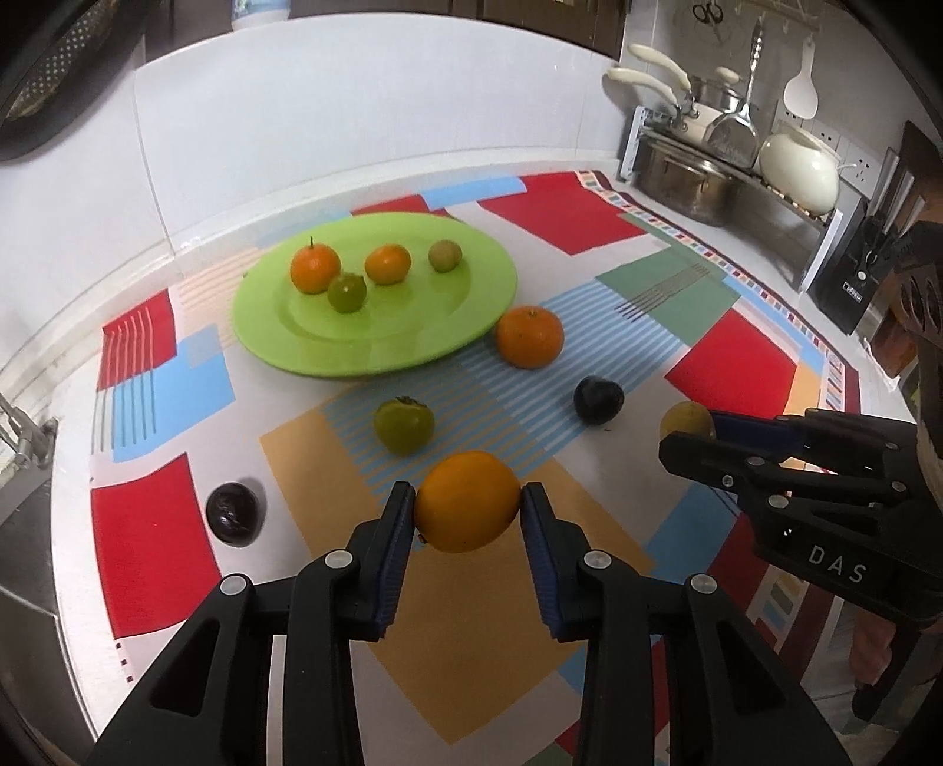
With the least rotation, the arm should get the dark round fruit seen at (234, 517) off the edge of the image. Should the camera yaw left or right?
right
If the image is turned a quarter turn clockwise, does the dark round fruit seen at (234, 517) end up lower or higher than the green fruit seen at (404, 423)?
higher
